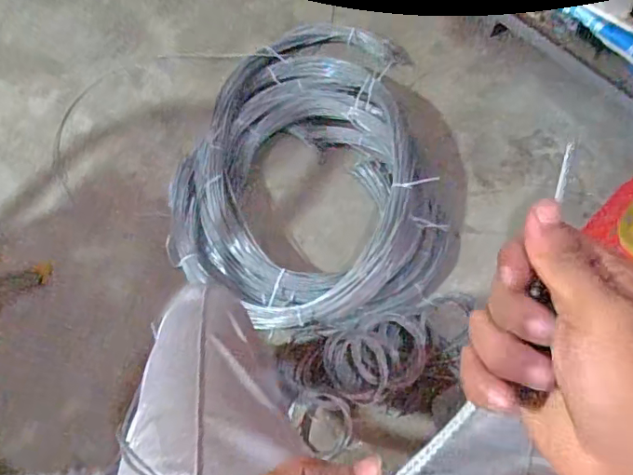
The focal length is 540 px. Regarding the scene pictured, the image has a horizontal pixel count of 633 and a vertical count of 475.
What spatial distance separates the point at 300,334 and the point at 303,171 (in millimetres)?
396

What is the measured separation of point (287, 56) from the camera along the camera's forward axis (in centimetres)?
134.6

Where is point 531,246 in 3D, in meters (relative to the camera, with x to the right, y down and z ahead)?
(0.099, 0.004, 0.245)

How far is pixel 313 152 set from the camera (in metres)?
1.258

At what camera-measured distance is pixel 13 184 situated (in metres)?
1.312

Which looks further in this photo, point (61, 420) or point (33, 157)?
point (33, 157)

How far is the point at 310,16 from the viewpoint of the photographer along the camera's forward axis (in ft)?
4.931

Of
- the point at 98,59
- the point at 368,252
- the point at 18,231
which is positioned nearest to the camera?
the point at 368,252

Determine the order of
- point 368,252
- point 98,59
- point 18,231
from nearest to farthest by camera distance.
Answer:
1. point 368,252
2. point 18,231
3. point 98,59

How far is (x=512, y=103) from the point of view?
147.0 cm

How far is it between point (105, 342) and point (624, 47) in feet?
4.141

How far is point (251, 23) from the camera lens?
152.9cm

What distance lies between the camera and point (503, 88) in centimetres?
146.9

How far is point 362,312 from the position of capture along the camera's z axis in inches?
42.79

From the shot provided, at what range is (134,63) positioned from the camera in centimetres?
145.3

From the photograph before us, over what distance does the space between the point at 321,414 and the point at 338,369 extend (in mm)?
95

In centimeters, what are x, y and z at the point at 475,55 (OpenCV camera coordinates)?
(43.7, -50.1, 147.4)

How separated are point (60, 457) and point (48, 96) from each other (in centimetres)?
89.2

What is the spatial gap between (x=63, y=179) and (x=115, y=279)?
291 mm

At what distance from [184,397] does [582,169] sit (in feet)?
4.178

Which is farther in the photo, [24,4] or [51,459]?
[24,4]

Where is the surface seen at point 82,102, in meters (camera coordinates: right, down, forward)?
(-0.612, -0.351, 1.400)
